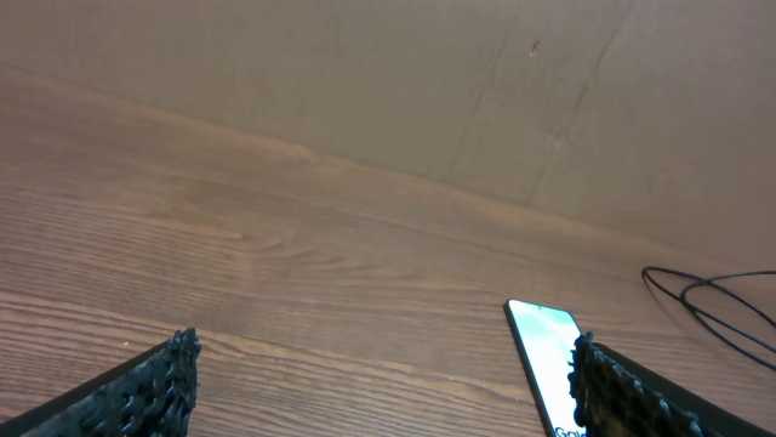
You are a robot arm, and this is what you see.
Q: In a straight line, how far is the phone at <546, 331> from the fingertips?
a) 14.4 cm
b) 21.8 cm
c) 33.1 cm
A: c
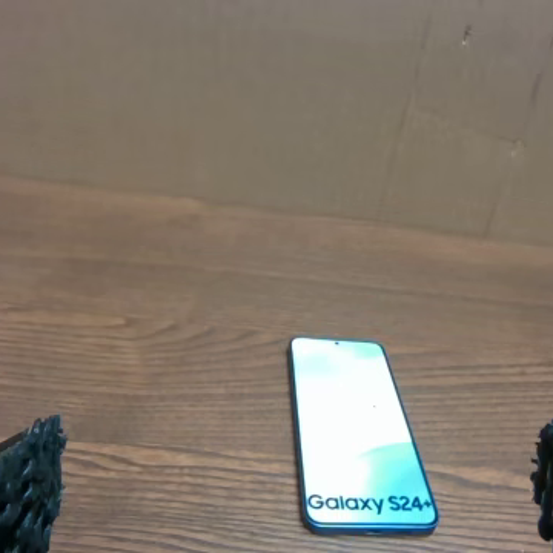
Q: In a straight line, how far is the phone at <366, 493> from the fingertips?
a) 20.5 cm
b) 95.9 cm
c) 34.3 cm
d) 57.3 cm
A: a
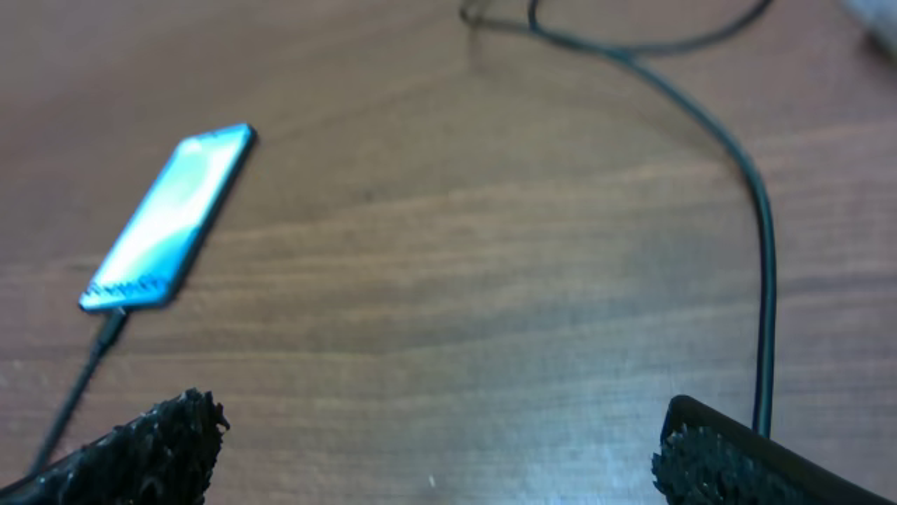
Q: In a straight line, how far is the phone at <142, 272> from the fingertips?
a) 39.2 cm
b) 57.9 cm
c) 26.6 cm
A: c
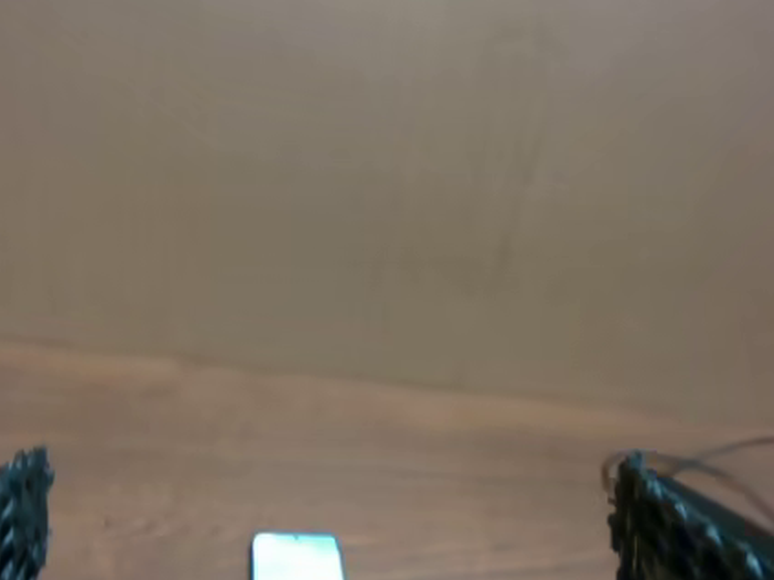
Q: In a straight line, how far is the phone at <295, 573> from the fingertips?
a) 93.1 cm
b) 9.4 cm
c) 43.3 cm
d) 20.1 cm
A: c
